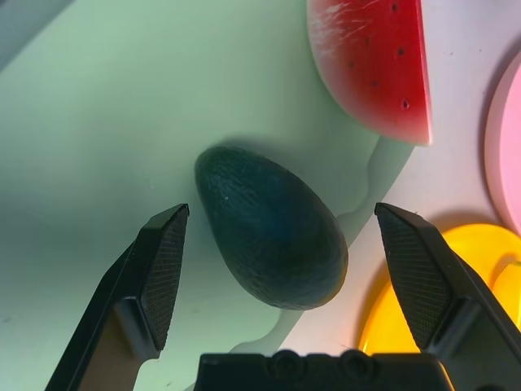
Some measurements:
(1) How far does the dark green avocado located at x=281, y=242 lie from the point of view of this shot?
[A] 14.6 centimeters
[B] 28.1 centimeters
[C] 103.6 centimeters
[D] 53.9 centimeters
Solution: [A] 14.6 centimeters
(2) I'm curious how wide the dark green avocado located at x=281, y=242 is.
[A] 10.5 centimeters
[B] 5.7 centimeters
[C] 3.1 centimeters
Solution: [B] 5.7 centimeters
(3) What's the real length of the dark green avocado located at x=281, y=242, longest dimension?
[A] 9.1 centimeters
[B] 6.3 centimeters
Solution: [A] 9.1 centimeters
